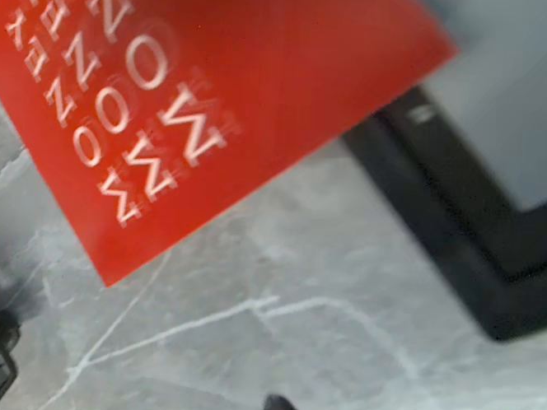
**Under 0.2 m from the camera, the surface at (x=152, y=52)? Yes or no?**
Yes

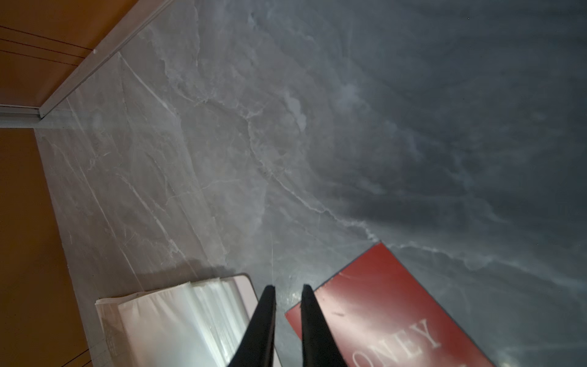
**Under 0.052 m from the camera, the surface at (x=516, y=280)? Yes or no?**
No

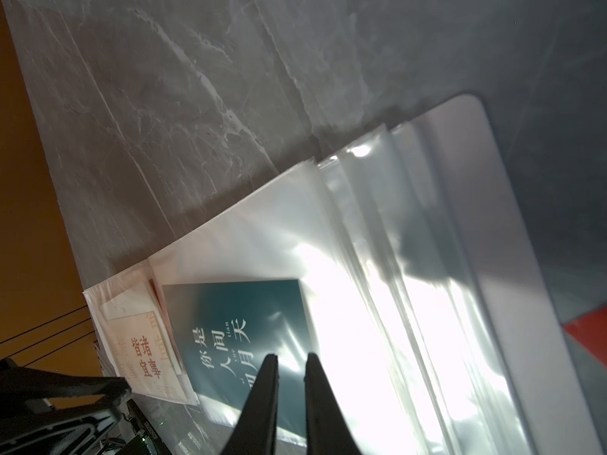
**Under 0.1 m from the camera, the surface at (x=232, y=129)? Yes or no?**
No

